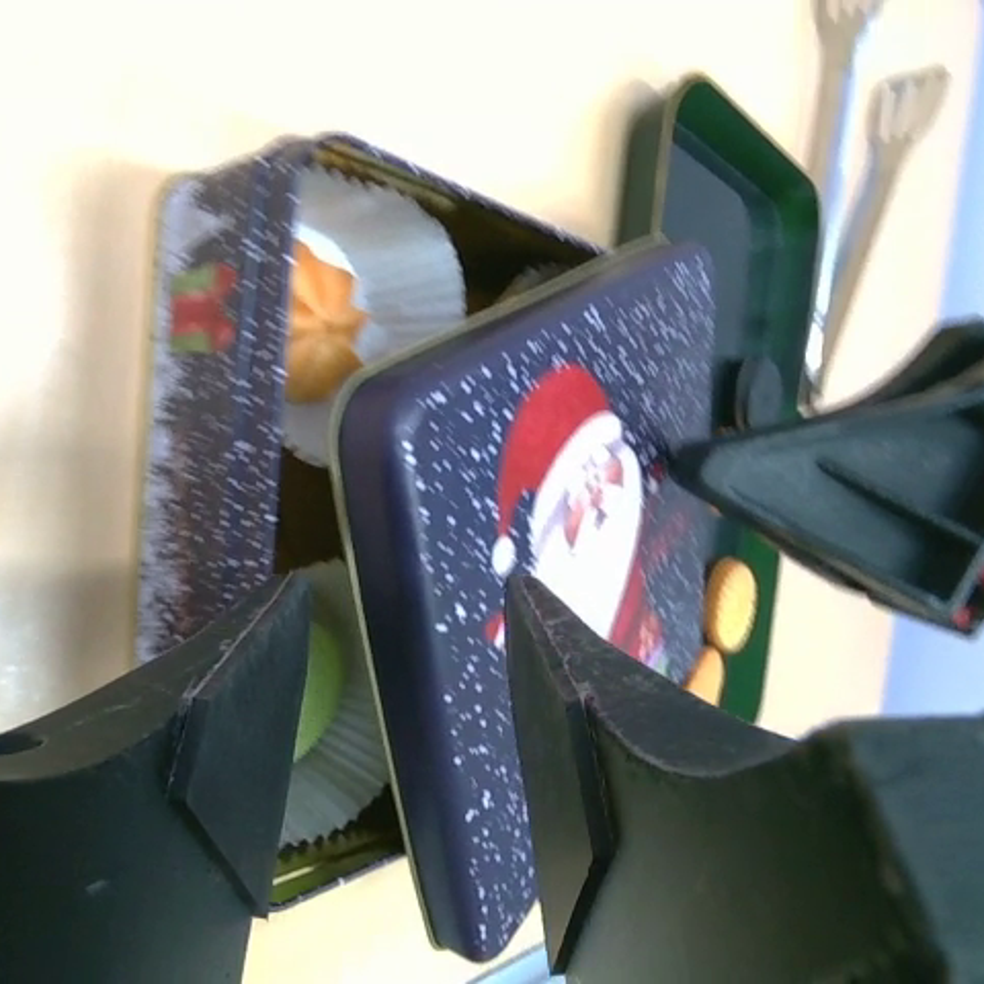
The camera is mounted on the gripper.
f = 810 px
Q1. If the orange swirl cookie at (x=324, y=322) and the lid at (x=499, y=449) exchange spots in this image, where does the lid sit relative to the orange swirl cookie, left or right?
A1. Left.

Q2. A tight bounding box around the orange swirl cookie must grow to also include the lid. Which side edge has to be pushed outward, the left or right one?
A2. Right.

